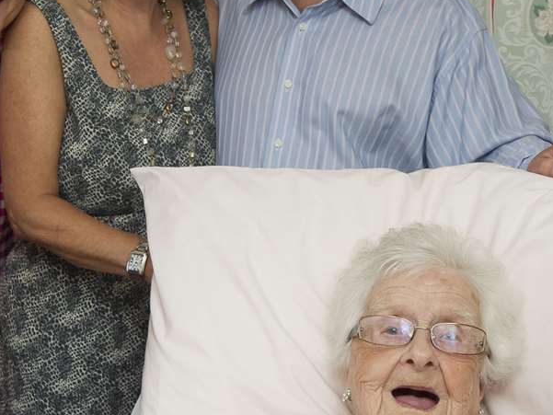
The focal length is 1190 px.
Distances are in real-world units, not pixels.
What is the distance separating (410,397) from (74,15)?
88cm

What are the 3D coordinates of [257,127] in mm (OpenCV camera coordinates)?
(-35, -142, 2125)

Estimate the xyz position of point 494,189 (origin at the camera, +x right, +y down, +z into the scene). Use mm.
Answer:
(324, -27, 1788)

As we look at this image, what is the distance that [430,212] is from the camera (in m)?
1.77

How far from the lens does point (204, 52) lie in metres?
2.16

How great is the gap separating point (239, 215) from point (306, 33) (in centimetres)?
48

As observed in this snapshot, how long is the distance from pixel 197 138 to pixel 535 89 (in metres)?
0.73

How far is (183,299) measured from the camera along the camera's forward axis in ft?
5.86

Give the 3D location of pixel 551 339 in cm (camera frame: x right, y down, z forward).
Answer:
(38, 18, 166)

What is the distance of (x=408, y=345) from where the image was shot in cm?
162

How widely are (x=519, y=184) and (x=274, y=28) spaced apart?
60 cm

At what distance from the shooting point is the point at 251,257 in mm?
1785

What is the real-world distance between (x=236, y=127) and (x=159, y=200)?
13.2 inches

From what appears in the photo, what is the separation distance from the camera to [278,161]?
2114mm

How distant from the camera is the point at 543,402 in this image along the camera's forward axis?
166 cm

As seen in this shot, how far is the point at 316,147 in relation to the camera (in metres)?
2.11

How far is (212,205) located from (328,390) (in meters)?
0.34

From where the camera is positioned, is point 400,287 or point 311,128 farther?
point 311,128

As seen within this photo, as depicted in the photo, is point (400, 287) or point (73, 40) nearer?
point (400, 287)

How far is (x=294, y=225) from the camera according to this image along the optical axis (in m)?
1.79
